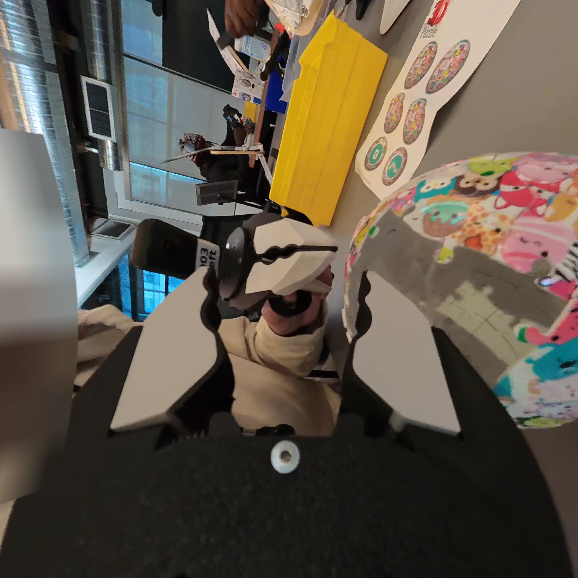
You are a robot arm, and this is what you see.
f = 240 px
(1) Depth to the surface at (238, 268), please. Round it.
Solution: 9 inches
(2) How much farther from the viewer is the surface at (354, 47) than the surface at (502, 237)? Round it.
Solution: 11 inches
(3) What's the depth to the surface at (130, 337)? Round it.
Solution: 3 inches
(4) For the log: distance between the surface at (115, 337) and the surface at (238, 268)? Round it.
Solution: 8 inches
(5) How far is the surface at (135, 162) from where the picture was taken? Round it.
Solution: 178 inches
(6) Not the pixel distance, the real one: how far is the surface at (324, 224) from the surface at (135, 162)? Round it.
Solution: 216 inches
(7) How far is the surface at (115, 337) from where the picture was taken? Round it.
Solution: 12 inches
